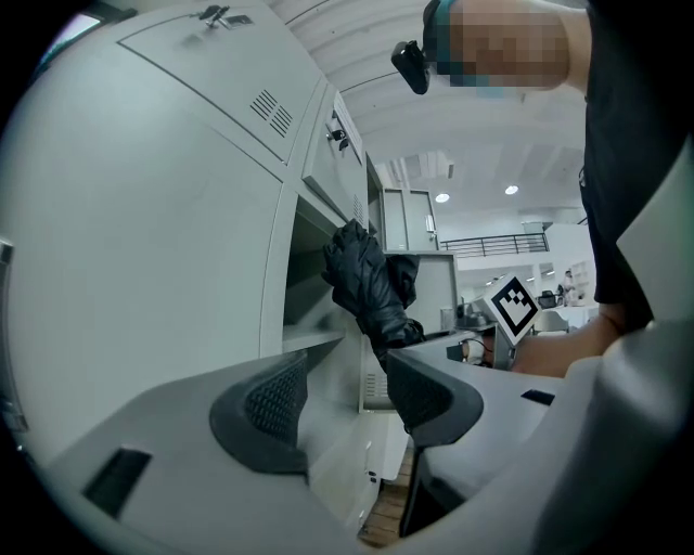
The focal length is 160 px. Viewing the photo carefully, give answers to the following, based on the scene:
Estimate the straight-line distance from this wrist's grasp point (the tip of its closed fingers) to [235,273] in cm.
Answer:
12.5

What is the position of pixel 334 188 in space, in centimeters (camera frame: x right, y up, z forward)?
(-2.5, 16.9, 28.8)

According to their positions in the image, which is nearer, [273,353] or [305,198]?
[273,353]

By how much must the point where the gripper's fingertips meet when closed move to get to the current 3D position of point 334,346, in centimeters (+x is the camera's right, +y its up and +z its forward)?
(-4.4, -13.7, 31.6)

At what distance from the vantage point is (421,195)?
2.528ft

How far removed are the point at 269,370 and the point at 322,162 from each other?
1.003ft

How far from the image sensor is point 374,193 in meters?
0.803

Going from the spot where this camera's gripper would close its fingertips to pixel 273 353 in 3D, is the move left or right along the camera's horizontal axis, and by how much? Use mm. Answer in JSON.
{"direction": "left", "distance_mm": 88}

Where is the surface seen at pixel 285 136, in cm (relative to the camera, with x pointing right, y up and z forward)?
(-8.9, 20.3, 18.4)

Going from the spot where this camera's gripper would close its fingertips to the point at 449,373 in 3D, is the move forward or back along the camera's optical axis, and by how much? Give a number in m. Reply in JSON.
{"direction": "back", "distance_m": 0.057}

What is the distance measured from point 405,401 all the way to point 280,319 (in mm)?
150

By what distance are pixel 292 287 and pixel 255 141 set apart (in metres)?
0.443

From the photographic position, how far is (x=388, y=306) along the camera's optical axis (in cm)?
22.7

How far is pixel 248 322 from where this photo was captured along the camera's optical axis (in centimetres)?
14.0

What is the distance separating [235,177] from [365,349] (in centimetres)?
41.8

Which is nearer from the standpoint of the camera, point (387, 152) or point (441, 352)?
point (441, 352)

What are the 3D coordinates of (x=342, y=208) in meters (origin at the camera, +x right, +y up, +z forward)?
(-0.011, 0.138, 0.316)

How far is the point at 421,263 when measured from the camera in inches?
16.05

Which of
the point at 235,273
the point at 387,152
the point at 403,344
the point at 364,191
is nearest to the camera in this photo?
the point at 235,273

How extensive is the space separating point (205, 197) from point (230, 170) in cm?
4.1

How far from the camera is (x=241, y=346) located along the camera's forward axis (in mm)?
129

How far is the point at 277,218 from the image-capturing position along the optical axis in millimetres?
178

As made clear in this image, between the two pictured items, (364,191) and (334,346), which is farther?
(364,191)

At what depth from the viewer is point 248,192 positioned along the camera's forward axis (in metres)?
0.143

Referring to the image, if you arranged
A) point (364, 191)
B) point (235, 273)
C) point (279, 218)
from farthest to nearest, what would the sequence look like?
point (364, 191)
point (279, 218)
point (235, 273)

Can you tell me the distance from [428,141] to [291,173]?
66.49 inches

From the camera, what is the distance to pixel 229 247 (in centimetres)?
12.7
